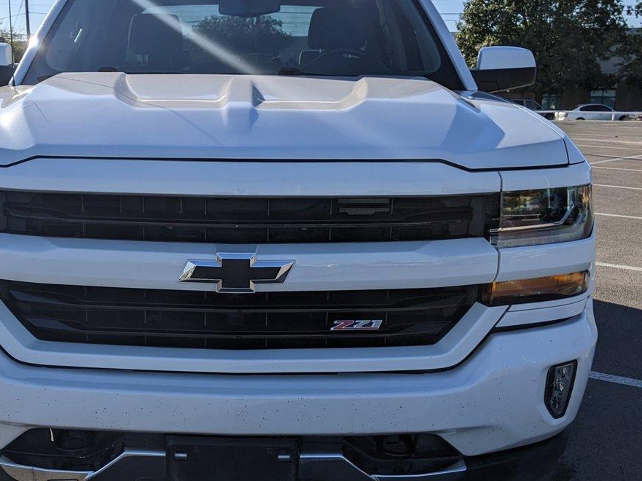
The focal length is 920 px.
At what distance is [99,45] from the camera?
3975mm

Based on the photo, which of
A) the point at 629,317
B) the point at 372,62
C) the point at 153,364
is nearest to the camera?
the point at 153,364

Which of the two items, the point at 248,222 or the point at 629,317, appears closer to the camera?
the point at 248,222

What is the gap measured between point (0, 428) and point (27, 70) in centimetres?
183

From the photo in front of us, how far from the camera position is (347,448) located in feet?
7.88

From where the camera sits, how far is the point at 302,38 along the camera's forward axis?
4124 millimetres

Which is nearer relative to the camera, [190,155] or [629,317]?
[190,155]

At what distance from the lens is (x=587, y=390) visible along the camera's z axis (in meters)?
4.60

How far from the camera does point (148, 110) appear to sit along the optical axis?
261 cm

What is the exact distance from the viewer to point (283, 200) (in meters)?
2.34

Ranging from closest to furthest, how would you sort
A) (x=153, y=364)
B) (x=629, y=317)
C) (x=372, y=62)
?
(x=153, y=364) → (x=372, y=62) → (x=629, y=317)

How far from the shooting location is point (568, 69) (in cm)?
5778

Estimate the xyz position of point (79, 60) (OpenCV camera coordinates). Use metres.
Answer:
(-1.02, -0.76, 3.86)

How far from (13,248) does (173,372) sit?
53cm

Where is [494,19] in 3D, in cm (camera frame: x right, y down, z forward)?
(1061, -1360, 5917)

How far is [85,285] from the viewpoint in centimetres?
233

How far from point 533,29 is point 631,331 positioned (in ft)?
182

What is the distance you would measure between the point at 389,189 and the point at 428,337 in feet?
1.39

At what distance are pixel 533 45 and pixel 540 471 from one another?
58.6 m

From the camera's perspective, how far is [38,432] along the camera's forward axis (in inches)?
92.8

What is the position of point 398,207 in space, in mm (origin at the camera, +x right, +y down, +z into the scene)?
(197, -84, 2419)

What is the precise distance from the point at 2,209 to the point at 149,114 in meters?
0.49

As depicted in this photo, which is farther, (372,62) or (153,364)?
(372,62)
